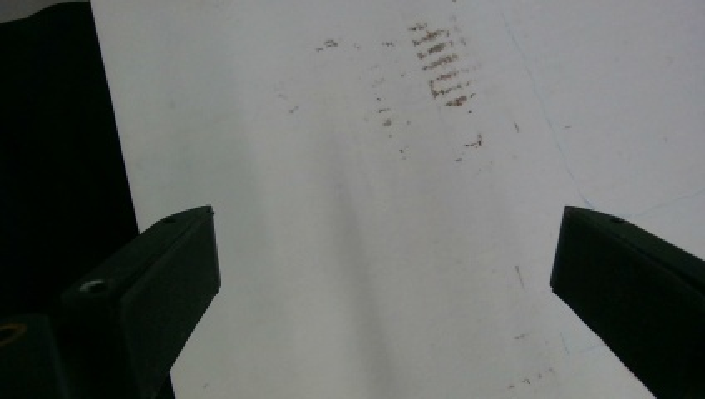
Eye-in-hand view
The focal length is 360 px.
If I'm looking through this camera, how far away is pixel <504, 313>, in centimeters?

Estimated at 24.2 cm.

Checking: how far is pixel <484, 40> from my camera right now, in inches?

That's 10.8 in.

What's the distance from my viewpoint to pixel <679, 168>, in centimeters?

Depth: 26.4 cm.

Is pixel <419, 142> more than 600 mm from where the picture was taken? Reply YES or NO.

NO

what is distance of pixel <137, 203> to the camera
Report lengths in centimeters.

That's 24.5 cm.

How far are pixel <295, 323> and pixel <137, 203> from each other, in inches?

Approximately 5.3 in.

